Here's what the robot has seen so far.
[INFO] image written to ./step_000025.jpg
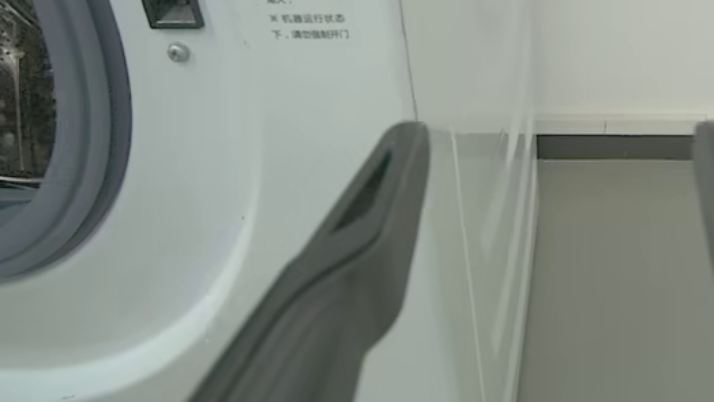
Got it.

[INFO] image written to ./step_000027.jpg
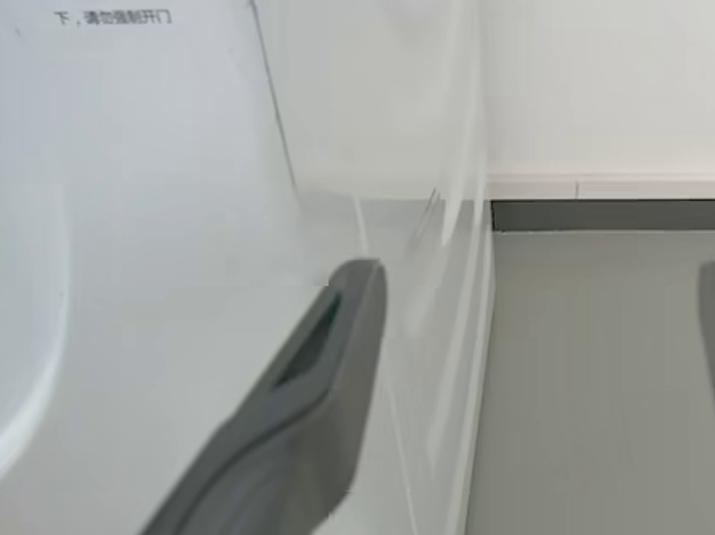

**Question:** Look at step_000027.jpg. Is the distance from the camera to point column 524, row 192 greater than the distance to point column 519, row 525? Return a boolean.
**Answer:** true

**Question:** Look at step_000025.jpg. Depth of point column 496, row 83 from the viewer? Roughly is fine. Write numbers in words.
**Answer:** forty-eight centimetres

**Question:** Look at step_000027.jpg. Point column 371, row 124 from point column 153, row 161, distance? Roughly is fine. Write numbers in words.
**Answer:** eleven centimetres

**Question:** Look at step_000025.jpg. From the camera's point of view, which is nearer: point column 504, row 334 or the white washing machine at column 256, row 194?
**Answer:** the white washing machine at column 256, row 194

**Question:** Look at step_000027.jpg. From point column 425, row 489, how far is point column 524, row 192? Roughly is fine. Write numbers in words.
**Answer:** fifty-two centimetres

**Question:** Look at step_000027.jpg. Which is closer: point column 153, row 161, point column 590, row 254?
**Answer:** point column 153, row 161

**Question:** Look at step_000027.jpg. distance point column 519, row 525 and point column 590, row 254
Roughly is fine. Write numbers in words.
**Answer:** thirty-seven centimetres

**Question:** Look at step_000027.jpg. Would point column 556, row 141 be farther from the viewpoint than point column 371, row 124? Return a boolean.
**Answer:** true

